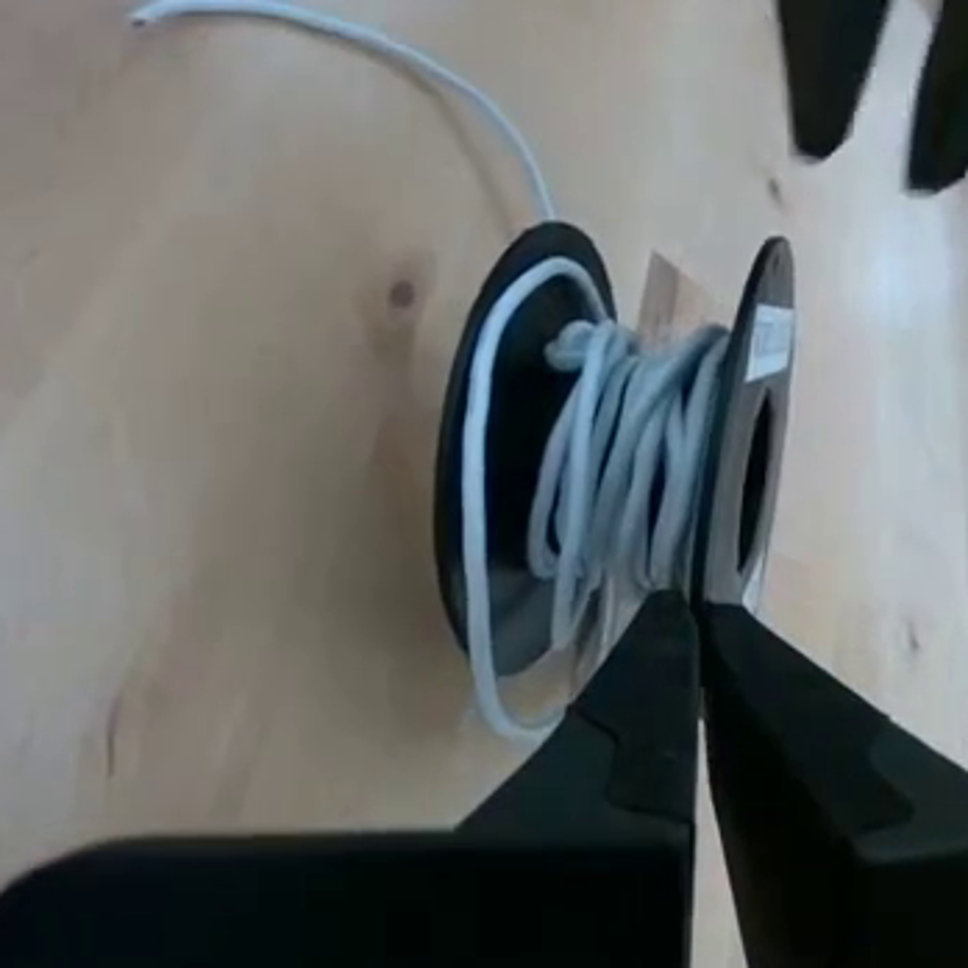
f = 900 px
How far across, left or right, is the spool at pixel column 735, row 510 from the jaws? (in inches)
The lateral shift required before the jaws line up with the spool at pixel column 735, row 510 is 0.2 in to the right.
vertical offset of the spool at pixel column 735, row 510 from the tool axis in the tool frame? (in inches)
In the eye-in-hand camera, the up/down gap between the gripper's aim and the spool at pixel column 735, row 510 is 0.5 in up.
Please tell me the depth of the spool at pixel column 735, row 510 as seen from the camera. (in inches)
The estimated depth of the spool at pixel column 735, row 510 from the camera is 4.5 in.
